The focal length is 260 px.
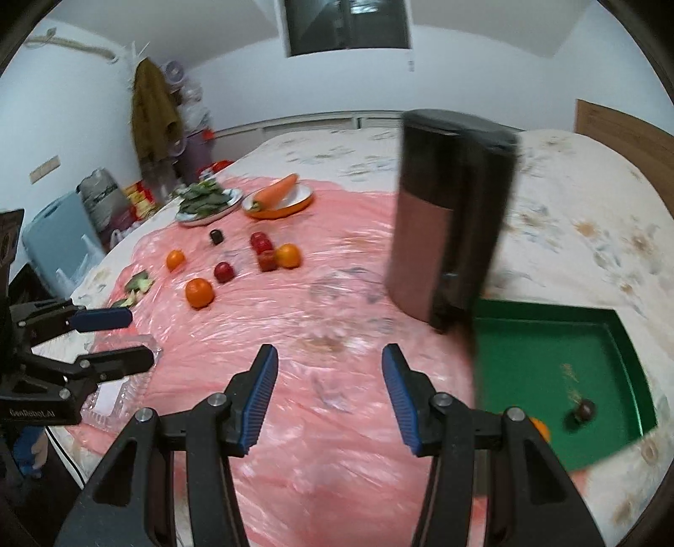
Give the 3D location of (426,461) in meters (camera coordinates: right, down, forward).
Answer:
(0.079, 0.146, 0.164)

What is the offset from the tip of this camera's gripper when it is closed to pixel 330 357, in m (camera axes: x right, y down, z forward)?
(0.000, 0.042, 0.136)

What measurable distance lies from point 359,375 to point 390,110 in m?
1.95

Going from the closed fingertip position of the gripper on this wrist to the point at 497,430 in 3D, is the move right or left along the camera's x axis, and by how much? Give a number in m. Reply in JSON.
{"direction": "right", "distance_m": 0.053}

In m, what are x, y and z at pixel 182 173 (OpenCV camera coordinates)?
(-1.276, -0.947, 1.838)

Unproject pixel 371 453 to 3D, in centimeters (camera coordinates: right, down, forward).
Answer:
(3.4, 14.0, 17.6)

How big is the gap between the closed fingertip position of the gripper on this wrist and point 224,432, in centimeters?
7.3

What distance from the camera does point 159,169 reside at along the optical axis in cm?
156.8

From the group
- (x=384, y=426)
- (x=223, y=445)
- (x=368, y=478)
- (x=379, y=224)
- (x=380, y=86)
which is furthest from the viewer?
(x=380, y=86)

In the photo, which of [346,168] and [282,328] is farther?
[346,168]

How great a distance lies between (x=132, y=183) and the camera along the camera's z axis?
4.833ft

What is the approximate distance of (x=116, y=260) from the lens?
20.00 inches

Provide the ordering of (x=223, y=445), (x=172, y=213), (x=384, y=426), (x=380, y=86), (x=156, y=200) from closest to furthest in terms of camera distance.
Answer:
(x=223, y=445) → (x=384, y=426) → (x=172, y=213) → (x=380, y=86) → (x=156, y=200)

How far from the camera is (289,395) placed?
0.755 ft

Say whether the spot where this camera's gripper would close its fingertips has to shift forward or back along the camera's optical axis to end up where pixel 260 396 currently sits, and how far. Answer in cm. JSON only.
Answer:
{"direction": "back", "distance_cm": 4.2}

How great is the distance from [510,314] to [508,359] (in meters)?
0.07

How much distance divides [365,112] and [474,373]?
77.44 inches

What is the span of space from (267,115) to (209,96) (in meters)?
0.62

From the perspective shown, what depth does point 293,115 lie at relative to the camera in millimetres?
1741

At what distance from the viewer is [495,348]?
9.89 inches

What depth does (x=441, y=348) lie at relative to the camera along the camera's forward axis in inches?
10.34

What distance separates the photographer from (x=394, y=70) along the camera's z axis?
4.401 feet

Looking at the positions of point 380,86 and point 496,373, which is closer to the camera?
point 496,373

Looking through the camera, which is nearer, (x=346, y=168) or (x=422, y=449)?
(x=422, y=449)

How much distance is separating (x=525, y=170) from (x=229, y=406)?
990 mm

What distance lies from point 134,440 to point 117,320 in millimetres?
158

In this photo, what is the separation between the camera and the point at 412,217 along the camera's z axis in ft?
0.83
